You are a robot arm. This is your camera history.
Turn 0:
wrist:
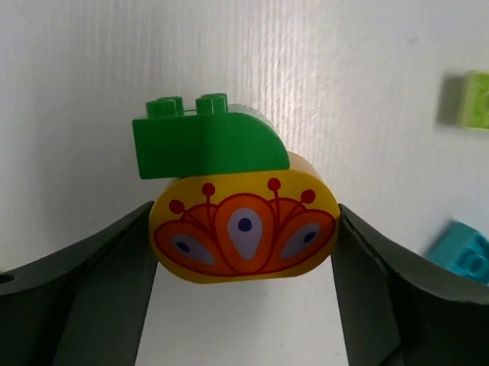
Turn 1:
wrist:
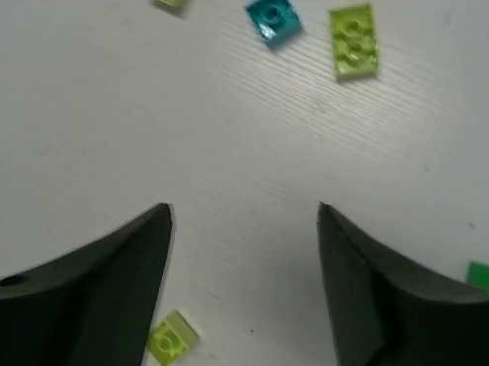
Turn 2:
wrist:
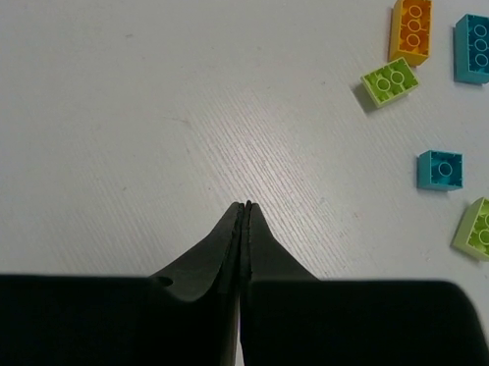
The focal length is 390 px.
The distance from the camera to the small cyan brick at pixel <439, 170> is 13 in.
